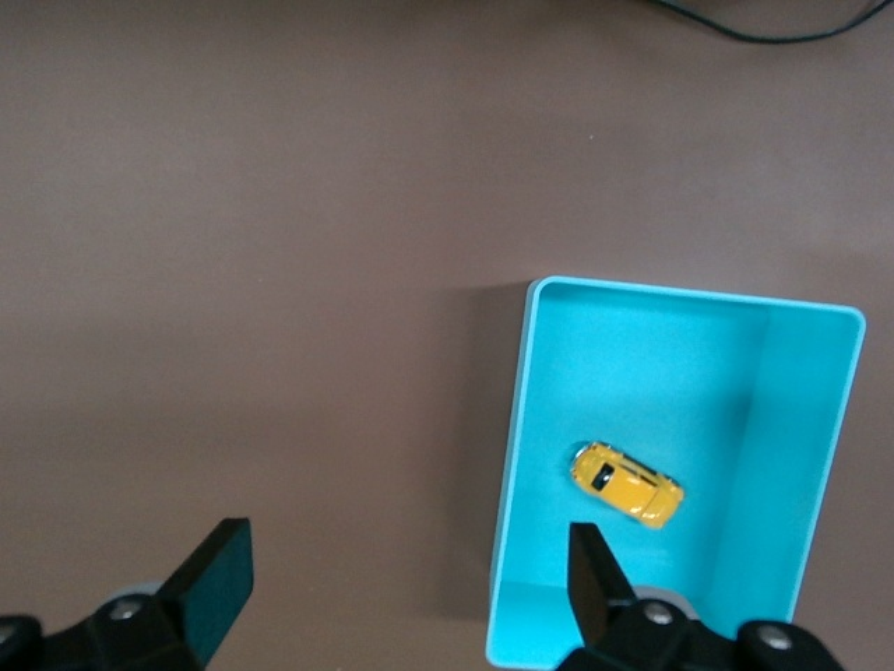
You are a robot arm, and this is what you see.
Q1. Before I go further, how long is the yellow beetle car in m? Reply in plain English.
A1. around 0.103 m

